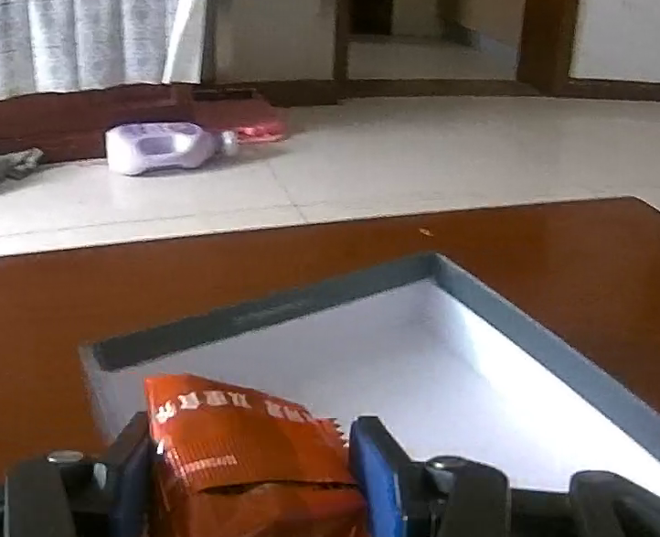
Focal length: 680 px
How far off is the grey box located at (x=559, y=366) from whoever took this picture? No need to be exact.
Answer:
0.3m
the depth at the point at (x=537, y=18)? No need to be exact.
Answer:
3.0m
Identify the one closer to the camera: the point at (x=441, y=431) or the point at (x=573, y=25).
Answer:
The point at (x=441, y=431)
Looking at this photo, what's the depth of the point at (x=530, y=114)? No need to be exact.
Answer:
2.7m
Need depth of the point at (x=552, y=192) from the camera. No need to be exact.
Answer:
2.0m
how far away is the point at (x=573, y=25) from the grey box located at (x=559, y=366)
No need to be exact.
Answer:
3.0m
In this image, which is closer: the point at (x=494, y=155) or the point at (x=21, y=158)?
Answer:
The point at (x=21, y=158)
